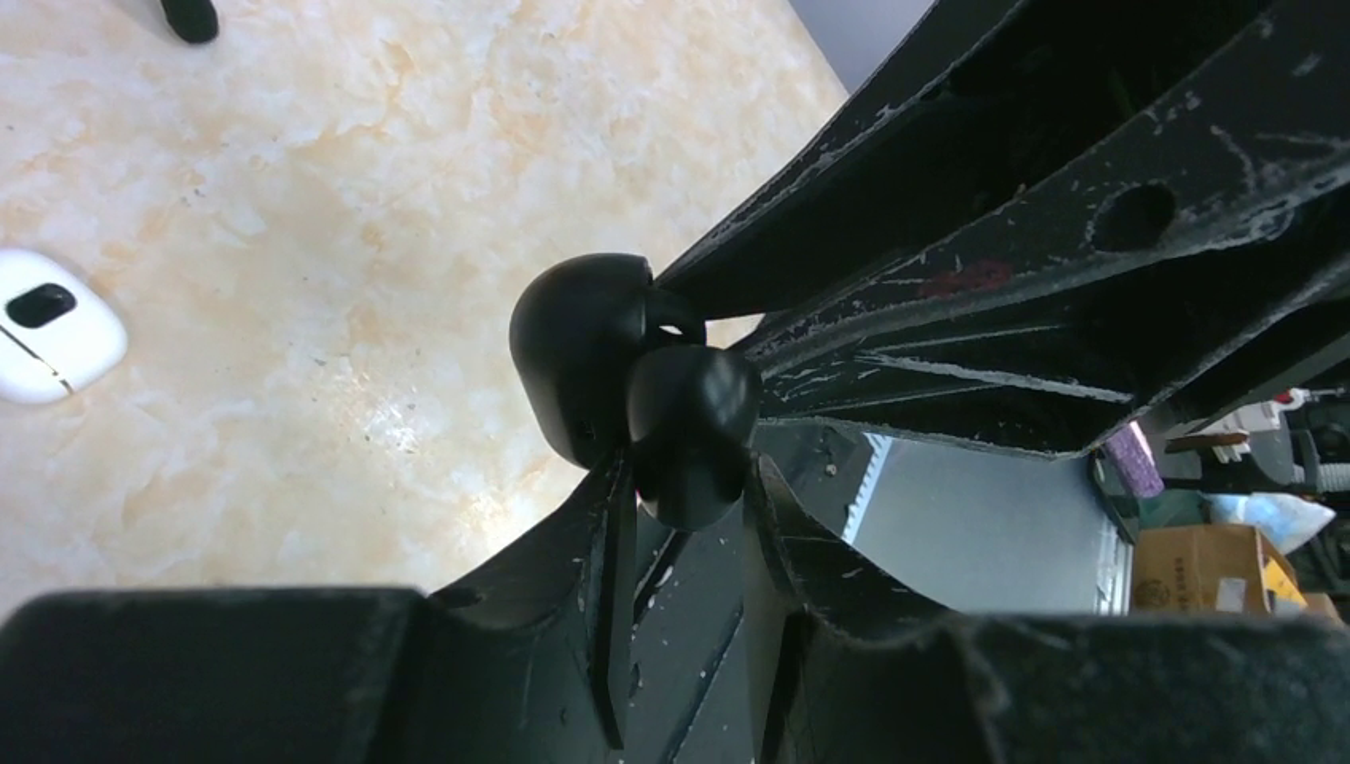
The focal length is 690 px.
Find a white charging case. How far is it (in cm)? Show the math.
Location: (62, 335)
Endpoints: (63, 269), (63, 397)
Span in the image = 397 − 269 = 128 px
True span ≈ 4.7 cm
Distance = focal length × true span ÷ span in the image = 690 × 4.7 ÷ 128 = 25.3 cm
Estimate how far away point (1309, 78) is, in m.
0.07
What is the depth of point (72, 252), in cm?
26.8
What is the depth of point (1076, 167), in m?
0.09
